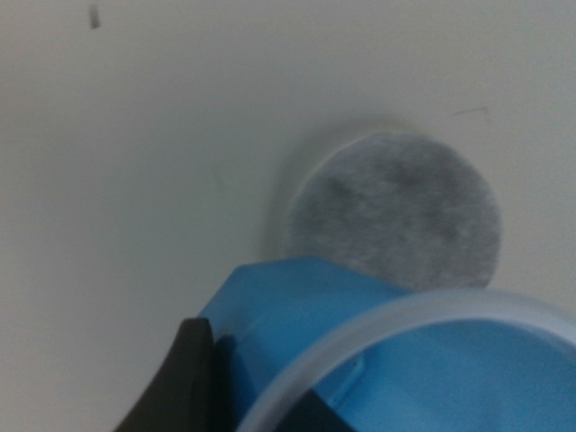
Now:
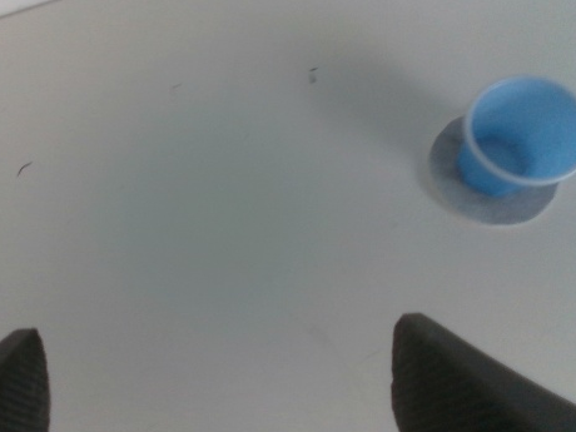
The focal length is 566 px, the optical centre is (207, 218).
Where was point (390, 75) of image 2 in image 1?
[269, 29]
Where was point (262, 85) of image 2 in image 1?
[10, 10]
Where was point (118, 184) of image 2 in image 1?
out of view
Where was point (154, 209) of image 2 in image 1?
out of view
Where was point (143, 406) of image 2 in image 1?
out of view
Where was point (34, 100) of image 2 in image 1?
out of view
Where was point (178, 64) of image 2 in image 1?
out of view
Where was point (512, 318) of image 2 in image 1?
out of view
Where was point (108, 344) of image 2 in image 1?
out of view
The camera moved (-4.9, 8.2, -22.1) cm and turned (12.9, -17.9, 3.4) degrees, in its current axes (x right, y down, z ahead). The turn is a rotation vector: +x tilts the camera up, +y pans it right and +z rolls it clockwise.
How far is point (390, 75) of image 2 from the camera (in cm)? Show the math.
In image 1: (269, 29)
Lens distortion: small
Corrected for the turn = (269, 29) rotated by (-12.9, 17.9, -3.4) degrees = (445, 145)
Shift in y = 145 - 75 = 70 px
Pixels from centre = 145 - 218 = -73 px
Depth = (focal length × move down - pixels from centre × move ahead) / shift = (566 × 8.2 - (-73) × (-22.1)) / 70 = (4641.2 - 1613.3) / 70 = 3027.9 / 70 = 43.3 cm
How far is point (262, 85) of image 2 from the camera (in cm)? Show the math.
In image 1: (10, 10)
Lens distortion: small
Corrected for the turn = (10, 10) rotated by (-12.9, 17.9, -3.4) degrees = (193, 160)
Shift in y = 160 - 85 = 75 px
Pixels from centre = 160 - 218 = -58 px
Depth = (focal length × move down - pixels from centre × move ahead) / shift = (566 × 8.2 - (-58) × (-22.1)) / 75 = (4641.2 - 1281.8) / 75 = 3359.4 / 75 = 44.8 cm
